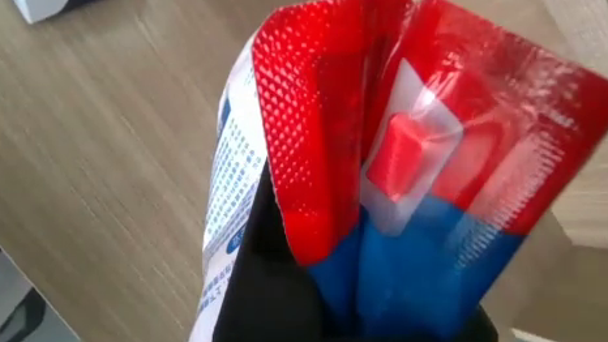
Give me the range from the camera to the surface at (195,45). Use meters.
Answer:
0.383m
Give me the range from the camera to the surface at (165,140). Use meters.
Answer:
0.365m
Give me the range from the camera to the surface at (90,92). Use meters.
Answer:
0.343m
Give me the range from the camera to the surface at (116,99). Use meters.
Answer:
0.351m
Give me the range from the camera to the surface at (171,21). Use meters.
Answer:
0.376m
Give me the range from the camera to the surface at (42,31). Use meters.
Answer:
0.332m
